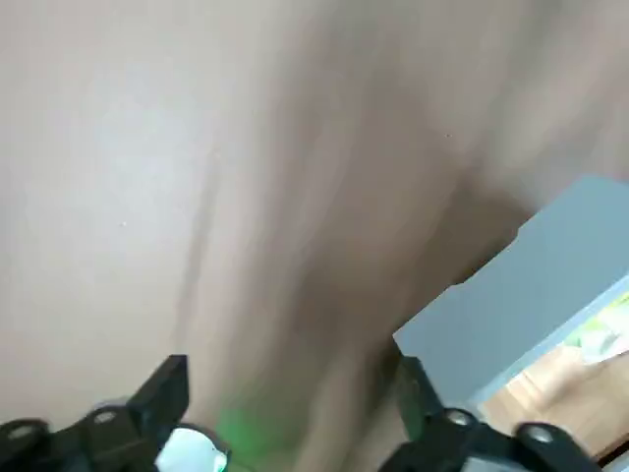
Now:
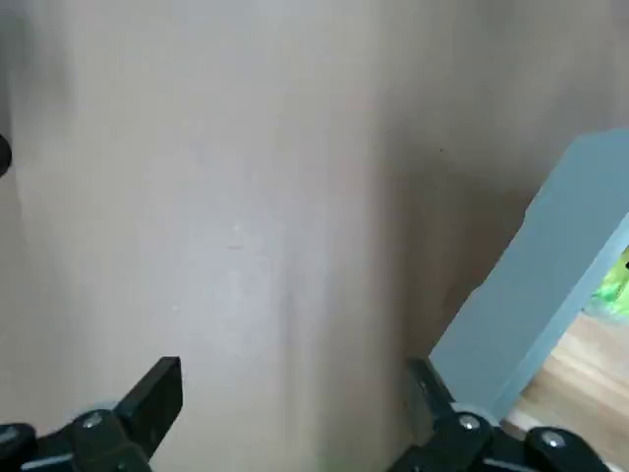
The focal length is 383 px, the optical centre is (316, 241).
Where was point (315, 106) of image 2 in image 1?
[344, 48]
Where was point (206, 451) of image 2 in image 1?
[129, 374]
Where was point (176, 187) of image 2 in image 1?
[159, 88]
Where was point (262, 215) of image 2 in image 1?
[252, 150]
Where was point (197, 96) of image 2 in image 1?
out of view
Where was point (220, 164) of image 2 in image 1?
[220, 78]
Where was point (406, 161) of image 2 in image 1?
[413, 138]
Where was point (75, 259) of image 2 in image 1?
[2, 137]
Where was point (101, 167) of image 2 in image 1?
[61, 30]
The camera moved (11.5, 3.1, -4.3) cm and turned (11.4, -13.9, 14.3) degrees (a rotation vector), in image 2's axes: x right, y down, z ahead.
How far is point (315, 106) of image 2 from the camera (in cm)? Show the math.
Match in image 1: (344, 48)
Lens distortion: small
Corrected for the turn = (344, 48) rotated by (-11.4, 13.9, -14.3) degrees = (396, 119)
Shift in x = 396 - 315 = 81 px
Pixels from centre = 396 - 316 = 80 px
Depth = (focal length * move right - pixels from centre * move ahead) / shift = (383 * 11.5 - 80 * (-4.3)) / 81 = (4404.5 - (-344)) / 81 = 4748.5 / 81 = 58.6 cm
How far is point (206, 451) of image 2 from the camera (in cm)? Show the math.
Match in image 1: (129, 374)
Lens distortion: small
Corrected for the turn = (129, 374) rotated by (-11.4, 13.9, -14.3) degrees = (268, 486)
Shift in x = 268 - 206 = 62 px
Pixels from centre = 268 - 316 = -48 px
Depth = (focal length * move right - pixels from centre * move ahead) / shift = (383 * 11.5 - (-48) * (-4.3)) / 62 = (4404.5 - 206.4) / 62 = 4198.1 / 62 = 67.7 cm
